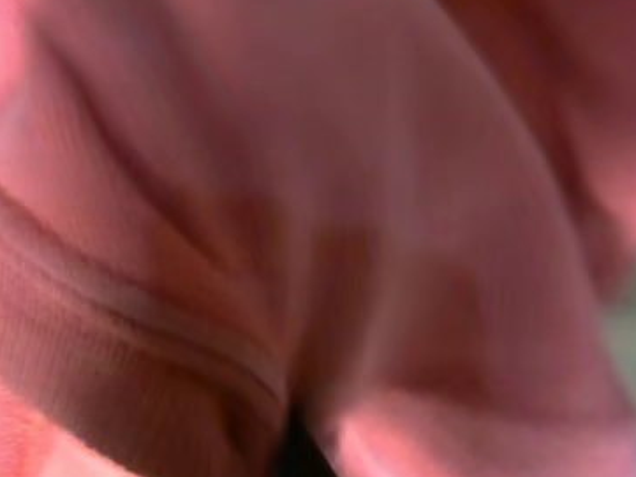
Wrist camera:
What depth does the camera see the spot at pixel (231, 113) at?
11.6 cm
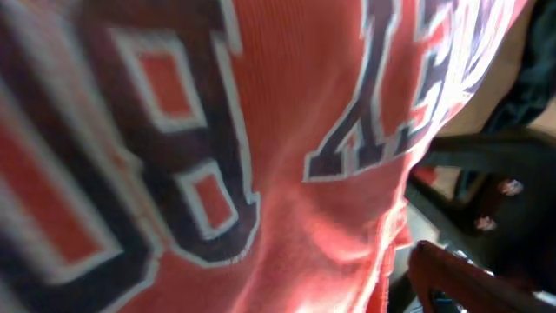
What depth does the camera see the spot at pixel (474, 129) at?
36.1 cm
